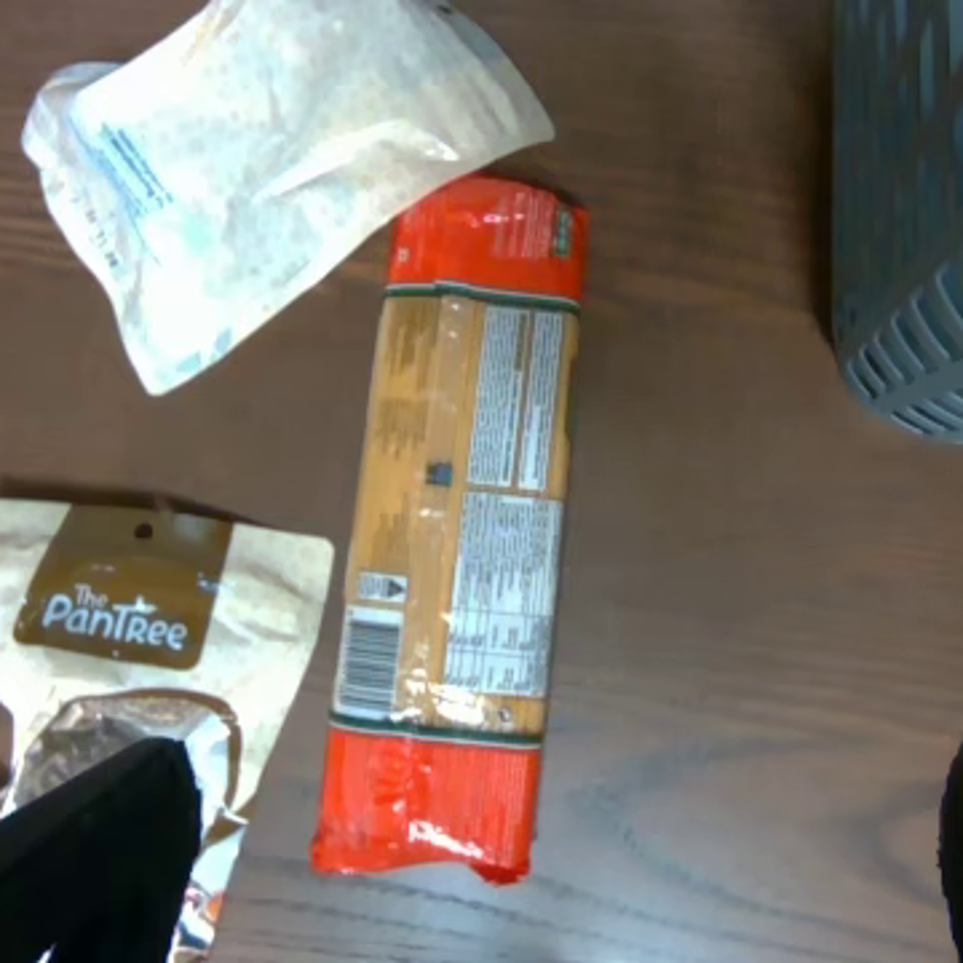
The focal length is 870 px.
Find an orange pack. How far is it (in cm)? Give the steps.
Position in the image: (434, 763)
Opposite edges: (420, 863), (499, 180)
Span in pixels = sqrt((499 - 420)**2 + (863 - 180)**2) = 688 px
Real span ~ 27.9 cm
Depth = focal length * real span / span in pixels = 870 * 27.9 / 688 = 35.3 cm
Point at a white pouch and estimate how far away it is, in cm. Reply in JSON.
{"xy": [236, 151], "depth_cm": 36.3}
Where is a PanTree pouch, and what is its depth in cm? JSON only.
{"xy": [137, 613], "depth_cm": 34.7}
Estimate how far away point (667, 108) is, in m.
0.402
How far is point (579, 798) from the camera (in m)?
0.369
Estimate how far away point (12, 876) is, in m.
0.068
